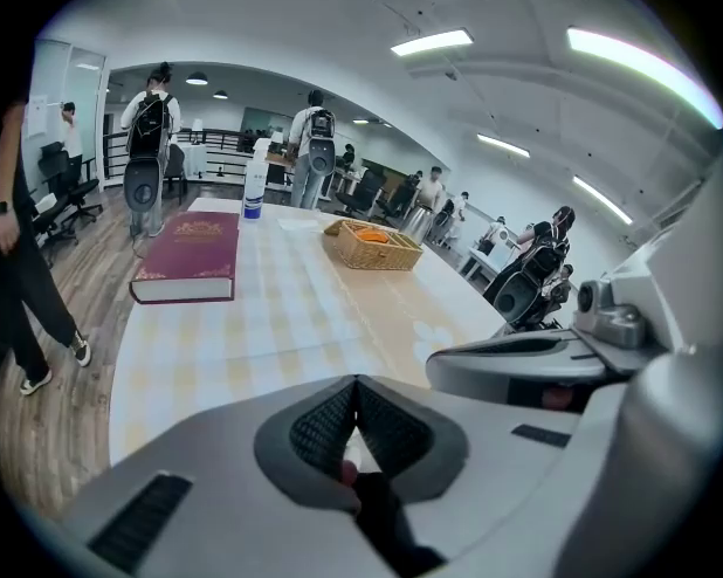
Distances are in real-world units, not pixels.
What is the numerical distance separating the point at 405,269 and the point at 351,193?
3265 mm

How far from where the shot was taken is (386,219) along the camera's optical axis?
395.4 centimetres

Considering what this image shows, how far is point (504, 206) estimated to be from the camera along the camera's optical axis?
141.58 inches

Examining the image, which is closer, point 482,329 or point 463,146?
point 482,329

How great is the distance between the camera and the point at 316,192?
2.27 metres

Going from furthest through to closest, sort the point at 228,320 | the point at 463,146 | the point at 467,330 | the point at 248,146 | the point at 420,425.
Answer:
the point at 463,146, the point at 248,146, the point at 467,330, the point at 228,320, the point at 420,425

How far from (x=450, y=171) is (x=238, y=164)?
5635 mm

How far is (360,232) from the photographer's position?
0.50 meters

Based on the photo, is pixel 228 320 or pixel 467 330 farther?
pixel 467 330

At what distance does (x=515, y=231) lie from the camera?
3.50 metres

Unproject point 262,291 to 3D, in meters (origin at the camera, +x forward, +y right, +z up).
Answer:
(0.304, -0.185, -0.005)

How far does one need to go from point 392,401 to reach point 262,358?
0.21 meters

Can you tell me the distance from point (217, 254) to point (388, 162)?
5.83 metres

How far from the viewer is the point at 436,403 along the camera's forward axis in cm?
6.5

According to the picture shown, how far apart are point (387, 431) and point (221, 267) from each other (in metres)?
0.31

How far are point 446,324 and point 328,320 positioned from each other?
1.133 feet

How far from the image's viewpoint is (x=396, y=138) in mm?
4167

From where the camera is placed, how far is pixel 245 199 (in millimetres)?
423

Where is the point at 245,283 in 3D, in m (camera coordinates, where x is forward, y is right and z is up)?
(0.299, -0.222, 0.010)

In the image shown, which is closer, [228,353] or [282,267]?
[228,353]

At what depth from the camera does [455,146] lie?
4.04 meters

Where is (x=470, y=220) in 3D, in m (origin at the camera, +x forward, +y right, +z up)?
(4.397, 3.102, 1.941)

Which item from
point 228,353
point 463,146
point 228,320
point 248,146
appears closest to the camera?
point 228,353
